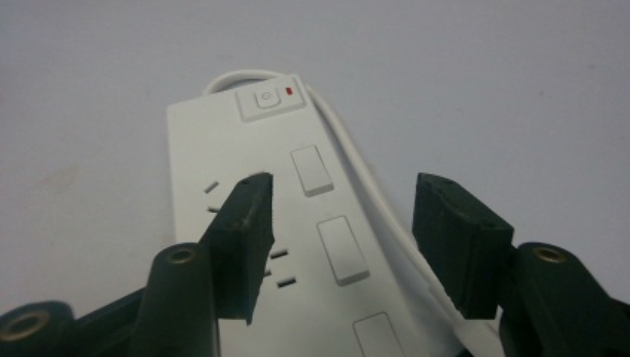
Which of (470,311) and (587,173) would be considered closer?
(470,311)

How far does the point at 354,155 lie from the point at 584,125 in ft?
0.485

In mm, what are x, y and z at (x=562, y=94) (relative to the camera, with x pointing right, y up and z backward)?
(168, 57, -217)

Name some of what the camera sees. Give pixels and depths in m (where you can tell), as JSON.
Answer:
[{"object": "power strip", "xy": [245, 137], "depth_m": 0.177}, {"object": "white cord", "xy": [349, 152]}]

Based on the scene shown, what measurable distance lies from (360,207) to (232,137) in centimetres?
8.0

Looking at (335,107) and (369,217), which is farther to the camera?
(335,107)

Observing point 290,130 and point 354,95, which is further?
point 354,95

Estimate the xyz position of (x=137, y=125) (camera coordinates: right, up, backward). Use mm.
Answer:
(-121, 36, -220)

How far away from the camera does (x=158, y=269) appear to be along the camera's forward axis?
63mm

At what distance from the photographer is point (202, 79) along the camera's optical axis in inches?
9.62

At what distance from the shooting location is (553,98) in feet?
0.705

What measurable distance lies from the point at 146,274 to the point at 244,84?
14.4 cm

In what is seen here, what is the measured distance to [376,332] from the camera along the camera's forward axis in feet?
0.391

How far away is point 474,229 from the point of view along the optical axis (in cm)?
7.1

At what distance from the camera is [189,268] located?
0.064 m

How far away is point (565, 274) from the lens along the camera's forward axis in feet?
0.202

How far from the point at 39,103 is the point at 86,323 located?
25.6 cm

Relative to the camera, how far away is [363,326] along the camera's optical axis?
121 millimetres
